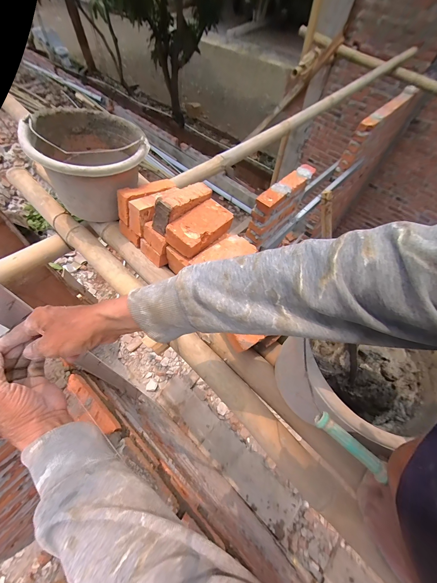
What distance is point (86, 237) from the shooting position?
0.649 meters

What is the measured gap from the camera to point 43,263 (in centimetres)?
69.0

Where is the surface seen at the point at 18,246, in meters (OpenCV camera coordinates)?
(-1.187, -0.266, 1.382)

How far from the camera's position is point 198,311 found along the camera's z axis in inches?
9.54

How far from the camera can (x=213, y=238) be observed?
54.3cm

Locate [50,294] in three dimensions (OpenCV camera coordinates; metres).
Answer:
(-1.199, 0.024, 1.663)

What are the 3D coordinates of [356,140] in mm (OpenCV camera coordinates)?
(919, -1001, 1547)

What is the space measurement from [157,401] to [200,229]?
2.454 m

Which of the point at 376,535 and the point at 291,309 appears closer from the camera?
the point at 291,309

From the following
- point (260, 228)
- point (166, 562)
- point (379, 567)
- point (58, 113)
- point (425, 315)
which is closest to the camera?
point (425, 315)

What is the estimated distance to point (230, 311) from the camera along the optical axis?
227 millimetres

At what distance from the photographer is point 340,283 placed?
0.193m

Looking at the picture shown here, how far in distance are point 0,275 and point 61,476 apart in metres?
0.625

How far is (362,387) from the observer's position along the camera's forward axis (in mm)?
377

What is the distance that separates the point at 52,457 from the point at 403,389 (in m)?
0.510

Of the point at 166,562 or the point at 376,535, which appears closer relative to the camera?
the point at 166,562

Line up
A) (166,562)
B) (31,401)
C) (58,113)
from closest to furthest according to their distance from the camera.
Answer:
(166,562) < (31,401) < (58,113)

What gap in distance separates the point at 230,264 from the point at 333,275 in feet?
0.316

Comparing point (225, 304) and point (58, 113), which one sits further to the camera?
point (58, 113)

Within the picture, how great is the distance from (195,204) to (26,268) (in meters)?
0.525

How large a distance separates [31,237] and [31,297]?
404 millimetres

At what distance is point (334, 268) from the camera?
7.70 inches

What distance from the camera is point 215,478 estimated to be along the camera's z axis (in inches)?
85.52
